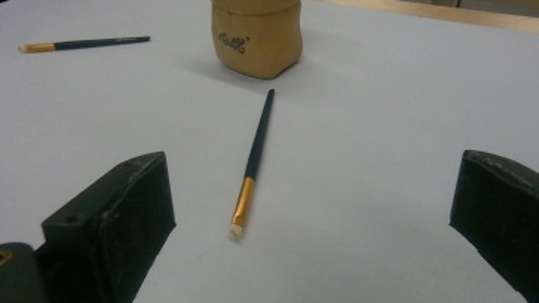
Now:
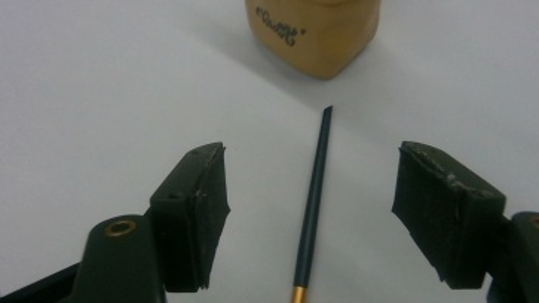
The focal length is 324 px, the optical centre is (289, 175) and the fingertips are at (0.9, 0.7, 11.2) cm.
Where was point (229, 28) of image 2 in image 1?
[203, 61]
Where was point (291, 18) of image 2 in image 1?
[239, 31]
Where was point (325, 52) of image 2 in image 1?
[265, 52]
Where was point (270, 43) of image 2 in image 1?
[230, 58]
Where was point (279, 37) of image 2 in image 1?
[234, 50]
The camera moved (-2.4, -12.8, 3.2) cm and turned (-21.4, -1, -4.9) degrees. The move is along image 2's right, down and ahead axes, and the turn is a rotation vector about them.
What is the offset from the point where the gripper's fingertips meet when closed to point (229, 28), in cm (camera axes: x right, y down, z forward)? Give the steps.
In image 1: (203, 61)
Lens distortion: small
Corrected for the turn = (203, 61) rotated by (21.4, 1, 4.9) degrees = (207, -113)
Disparity in y = -113 - 28 = -141 px
Pixels from centre = -113 - 175 = -288 px
Depth = (focal length * move down - pixels from centre * move ahead) / disparity = (324 * (-12.8) - (-288) * 3.2) / (-141) = (-4147.2 - (-921.6)) / (-141) = -3225.6 / (-141) = 22.9 cm
Right of the camera = (x - centre x) * depth / focal length = (229 - 289) * 22.9 / 324 = -4.2 cm
Down from the camera = (y - centre y) * depth / focal length = (28 - 175) * 22.9 / 324 = -10.4 cm
Offset = (right, down, depth) - fingertips = (-4.2, -10.4, 22.9) - (0.9, 0.7, 11.2) = (-5.1, -11.1, 11.7) cm
Between the fingers? no
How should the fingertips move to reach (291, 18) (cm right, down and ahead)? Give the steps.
In image 1: (239, 31)
Lens distortion: small
Corrected for the turn = (239, 31) rotated by (21.4, 1, 4.9) degrees = (253, -158)
Disparity in y = -158 - 18 = -176 px
Pixels from centre = -158 - 175 = -333 px
Depth = (focal length * move down - pixels from centre * move ahead) / disparity = (324 * (-12.8) - (-333) * 3.2) / (-176) = (-4147.2 - (-1065.6)) / (-176) = -3081.6 / (-176) = 17.5 cm
Right of the camera = (x - centre x) * depth / focal length = (291 - 289) * 17.5 / 324 = 0.1 cm
Down from the camera = (y - centre y) * depth / focal length = (18 - 175) * 17.5 / 324 = -8.5 cm
Offset = (right, down, depth) - fingertips = (0.1, -8.5, 17.5) - (0.9, 0.7, 11.2) = (-0.8, -9.2, 6.3) cm
Between the fingers? no
